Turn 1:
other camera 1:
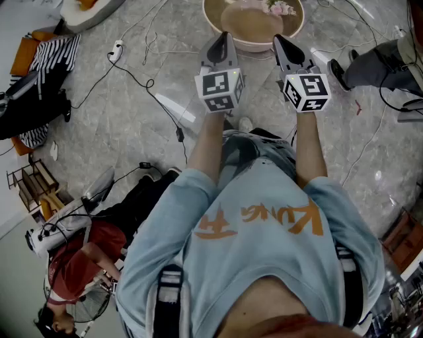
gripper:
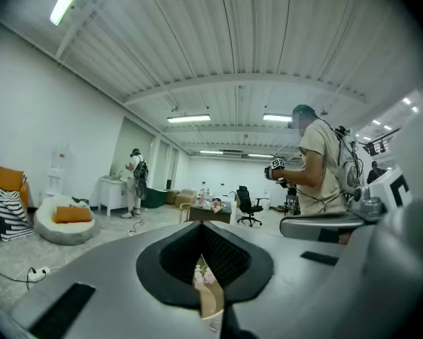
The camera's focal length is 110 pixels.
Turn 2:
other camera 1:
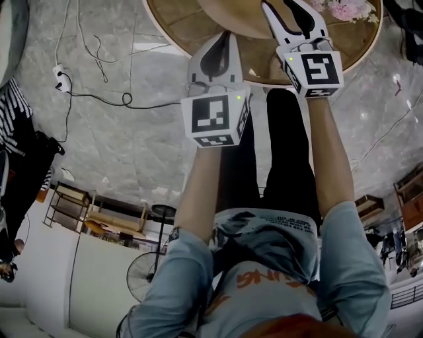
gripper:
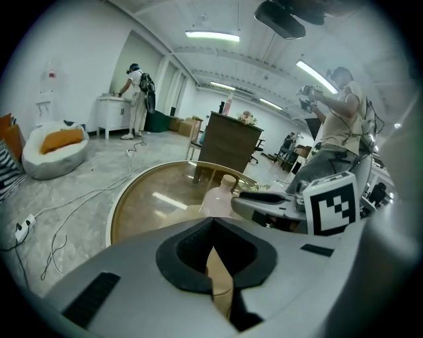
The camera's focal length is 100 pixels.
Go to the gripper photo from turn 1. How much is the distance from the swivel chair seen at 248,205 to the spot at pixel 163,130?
3.91 meters
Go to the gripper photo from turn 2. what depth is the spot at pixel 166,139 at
2.35 meters
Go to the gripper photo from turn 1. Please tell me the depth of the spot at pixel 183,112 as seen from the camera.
2.60 meters
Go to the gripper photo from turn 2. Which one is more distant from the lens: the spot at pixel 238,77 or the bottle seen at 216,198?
the spot at pixel 238,77
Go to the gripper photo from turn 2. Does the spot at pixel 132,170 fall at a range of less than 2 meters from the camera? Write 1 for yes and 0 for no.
1
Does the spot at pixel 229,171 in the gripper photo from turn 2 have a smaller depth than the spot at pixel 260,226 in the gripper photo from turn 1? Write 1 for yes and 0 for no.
1
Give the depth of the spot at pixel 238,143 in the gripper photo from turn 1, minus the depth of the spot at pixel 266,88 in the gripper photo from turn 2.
1.69 meters
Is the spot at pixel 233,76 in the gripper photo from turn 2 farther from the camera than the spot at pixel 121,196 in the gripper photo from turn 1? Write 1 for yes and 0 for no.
1
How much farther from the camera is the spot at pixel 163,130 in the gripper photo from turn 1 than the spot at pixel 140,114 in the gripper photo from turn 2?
2.25 meters
